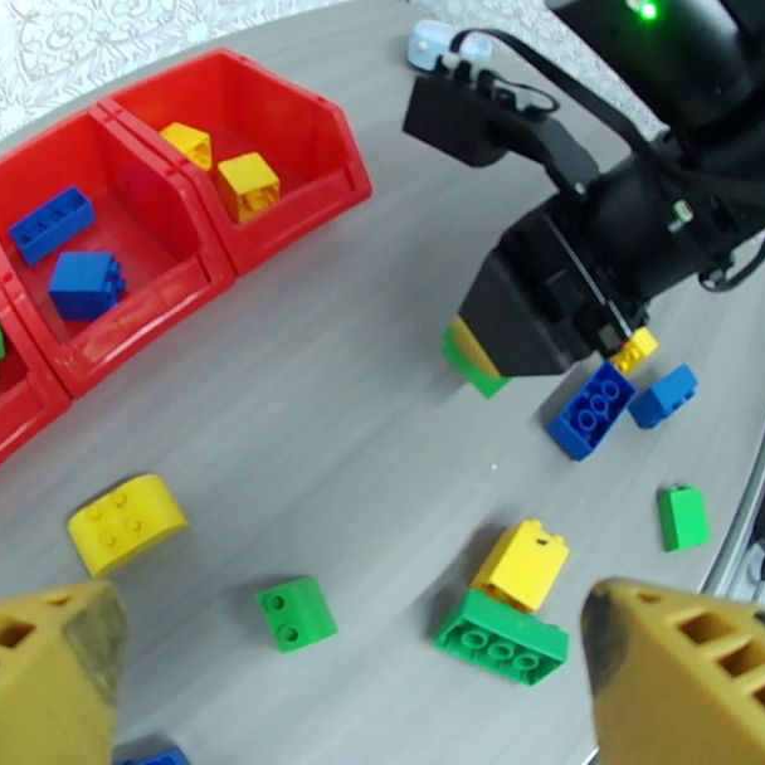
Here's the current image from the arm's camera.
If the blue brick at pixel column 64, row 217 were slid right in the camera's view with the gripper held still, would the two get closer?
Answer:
yes
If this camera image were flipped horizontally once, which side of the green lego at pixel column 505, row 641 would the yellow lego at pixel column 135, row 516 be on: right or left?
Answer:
right
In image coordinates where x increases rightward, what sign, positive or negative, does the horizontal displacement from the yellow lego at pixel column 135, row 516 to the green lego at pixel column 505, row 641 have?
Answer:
positive
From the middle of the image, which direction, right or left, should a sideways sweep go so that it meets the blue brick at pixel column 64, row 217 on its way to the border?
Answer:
left
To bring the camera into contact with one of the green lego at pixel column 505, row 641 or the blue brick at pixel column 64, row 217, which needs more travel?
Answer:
the blue brick
